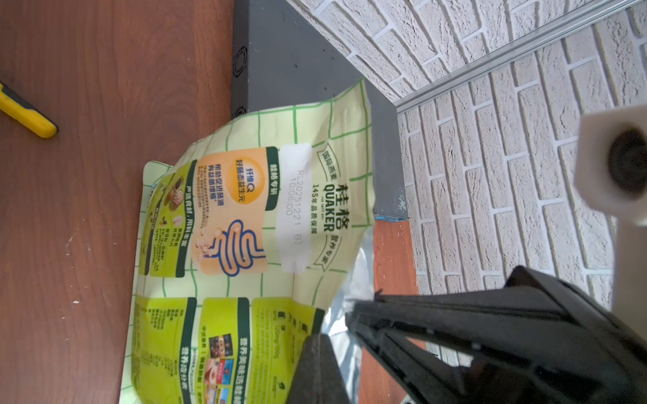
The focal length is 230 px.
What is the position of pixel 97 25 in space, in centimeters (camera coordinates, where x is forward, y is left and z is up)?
(22.2, 21.4, 15.6)

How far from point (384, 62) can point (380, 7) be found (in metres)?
0.15

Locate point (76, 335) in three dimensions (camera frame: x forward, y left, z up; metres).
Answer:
(0.174, 0.191, -0.096)

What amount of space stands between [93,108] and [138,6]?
125 millimetres

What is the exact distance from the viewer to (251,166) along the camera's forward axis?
0.512ft

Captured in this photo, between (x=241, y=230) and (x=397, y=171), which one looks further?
(x=397, y=171)

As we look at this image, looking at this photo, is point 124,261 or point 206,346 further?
point 124,261

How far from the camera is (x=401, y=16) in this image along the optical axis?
0.49m

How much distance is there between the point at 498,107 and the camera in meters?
0.61

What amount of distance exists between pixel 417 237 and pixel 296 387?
0.72 m

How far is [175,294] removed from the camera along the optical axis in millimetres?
166

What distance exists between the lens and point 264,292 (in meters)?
0.15

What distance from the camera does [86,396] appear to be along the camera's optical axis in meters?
0.17

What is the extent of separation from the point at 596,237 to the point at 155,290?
0.76m

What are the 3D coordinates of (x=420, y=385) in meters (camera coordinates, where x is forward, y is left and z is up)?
(0.106, -0.045, -0.079)

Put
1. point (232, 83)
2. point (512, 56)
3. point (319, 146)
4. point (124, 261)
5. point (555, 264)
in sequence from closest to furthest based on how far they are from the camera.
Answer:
point (319, 146) < point (124, 261) < point (232, 83) < point (555, 264) < point (512, 56)

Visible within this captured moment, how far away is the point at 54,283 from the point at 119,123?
136 mm

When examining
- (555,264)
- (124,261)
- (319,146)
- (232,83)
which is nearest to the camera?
(319,146)

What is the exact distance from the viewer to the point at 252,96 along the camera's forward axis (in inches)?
11.27

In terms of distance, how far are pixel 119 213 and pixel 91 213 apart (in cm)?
1.8

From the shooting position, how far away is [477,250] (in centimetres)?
62.1

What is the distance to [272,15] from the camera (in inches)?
13.24

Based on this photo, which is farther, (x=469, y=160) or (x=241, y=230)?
(x=469, y=160)
